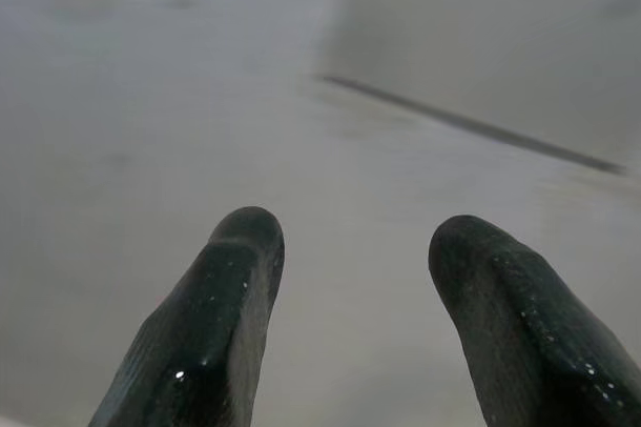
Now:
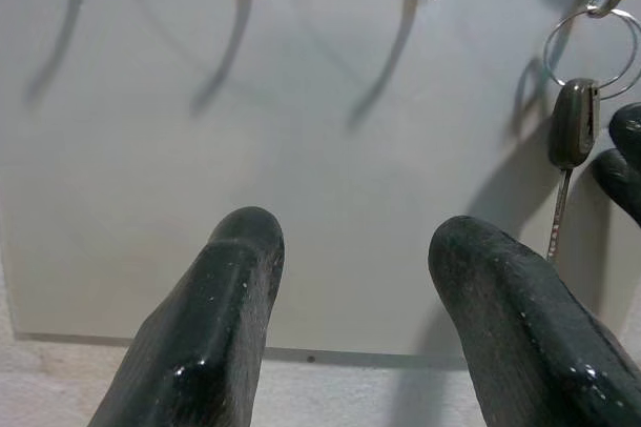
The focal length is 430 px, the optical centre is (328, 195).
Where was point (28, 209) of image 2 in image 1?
[347, 2]
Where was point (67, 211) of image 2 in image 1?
[365, 7]
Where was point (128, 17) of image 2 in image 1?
out of view
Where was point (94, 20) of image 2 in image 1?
out of view
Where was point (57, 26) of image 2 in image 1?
out of view
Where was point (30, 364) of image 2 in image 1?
[311, 89]
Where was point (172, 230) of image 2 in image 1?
[412, 28]
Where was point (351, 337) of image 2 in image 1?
[478, 110]
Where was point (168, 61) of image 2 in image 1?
out of view
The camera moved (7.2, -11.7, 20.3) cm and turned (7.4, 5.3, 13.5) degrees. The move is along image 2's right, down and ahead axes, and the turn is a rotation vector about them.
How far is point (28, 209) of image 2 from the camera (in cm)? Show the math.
Match in image 1: (347, 2)
Lens distortion: small
Without the rotation = (347, 2) rotated by (-7.4, -5.3, -13.5) degrees = (270, 70)
Disparity in x = 270 − 28 = 242 px
Pixels from centre = 270 − 328 = -58 px
Depth = (focal length × move right − pixels from centre × move ahead) ÷ disparity = (430 × 7.2 − (-58) × 20.3) ÷ 242 = (3096 − (-1177.4)) ÷ 242 = 4273.4 ÷ 242 = 17.7 cm
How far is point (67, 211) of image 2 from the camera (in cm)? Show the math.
Match in image 1: (365, 7)
Lens distortion: small
Without the rotation = (365, 7) rotated by (-7.4, -5.3, -13.5) degrees = (288, 71)
Disparity in x = 288 − 67 = 221 px
Pixels from centre = 288 − 328 = -40 px
Depth = (focal length × move right − pixels from centre × move ahead) ÷ disparity = (430 × 7.2 − (-40) × 20.3) ÷ 221 = (3096 − (-812)) ÷ 221 = 3908 ÷ 221 = 17.7 cm
